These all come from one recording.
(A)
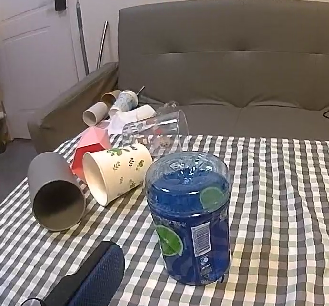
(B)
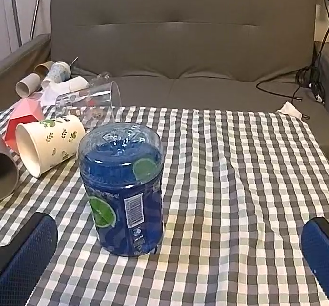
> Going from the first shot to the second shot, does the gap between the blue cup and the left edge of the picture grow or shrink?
shrink
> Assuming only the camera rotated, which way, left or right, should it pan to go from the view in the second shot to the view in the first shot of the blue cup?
left
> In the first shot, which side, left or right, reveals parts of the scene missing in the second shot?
left
